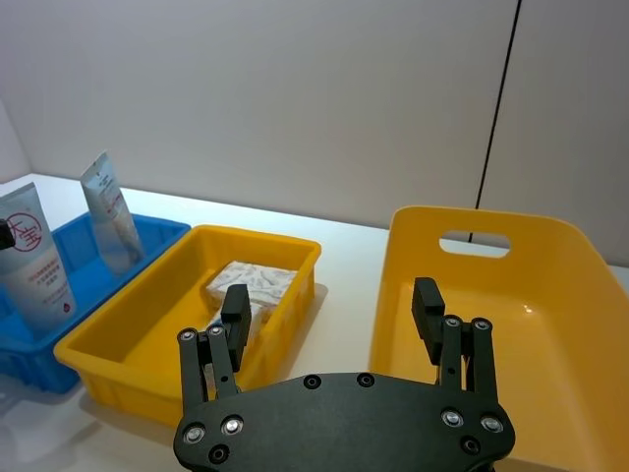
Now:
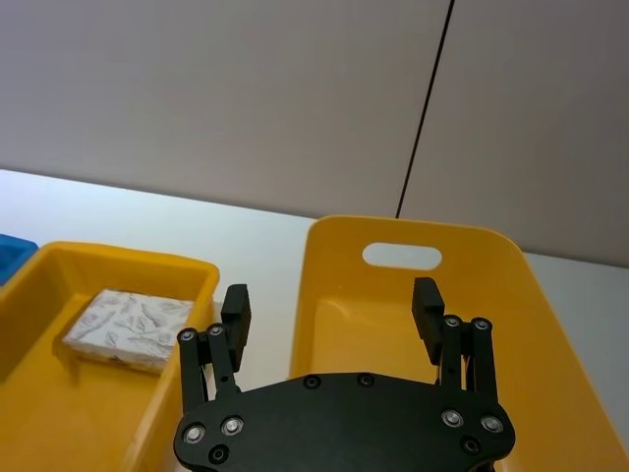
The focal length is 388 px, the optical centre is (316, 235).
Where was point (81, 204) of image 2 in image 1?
[211, 214]
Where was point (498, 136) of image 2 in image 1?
[564, 149]
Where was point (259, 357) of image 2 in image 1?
[349, 322]
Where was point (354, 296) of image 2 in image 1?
hidden
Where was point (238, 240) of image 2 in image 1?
[332, 242]
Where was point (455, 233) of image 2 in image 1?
[521, 221]
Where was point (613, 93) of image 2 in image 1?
out of view
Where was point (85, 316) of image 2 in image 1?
[221, 275]
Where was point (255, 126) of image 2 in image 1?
[350, 150]
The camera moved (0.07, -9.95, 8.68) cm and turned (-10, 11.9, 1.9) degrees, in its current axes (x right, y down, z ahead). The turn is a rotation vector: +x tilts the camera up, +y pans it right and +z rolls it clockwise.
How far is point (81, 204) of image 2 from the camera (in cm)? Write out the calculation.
In image 1: (211, 214)
Lens distortion: small
With the camera's turn undone = (211, 214) rotated by (10, -11.9, -1.9) degrees = (112, 145)
Disparity in y = 145 - 204 = -59 px
Pixels from centre = 145 - 235 = -90 px
Depth = (focal length · move down - pixels from centre · move ahead) / disparity = (388 · (-9.95) - (-90) · 8.68) / (-59) = (-3860.6 - (-781.2)) / (-59) = -3079.4 / (-59) = 52.2 cm
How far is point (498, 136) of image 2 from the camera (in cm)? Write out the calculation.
In image 1: (564, 149)
Lens distortion: small
With the camera's turn undone = (564, 149) rotated by (10, -11.9, -1.9) degrees = (468, 81)
Disparity in y = 81 - 136 = -55 px
Pixels from centre = 81 - 235 = -154 px
Depth = (focal length · move down - pixels from centre · move ahead) / disparity = (388 · (-9.95) - (-154) · 8.68) / (-55) = (-3860.6 - (-1336.72)) / (-55) = -2523.88 / (-55) = 45.9 cm
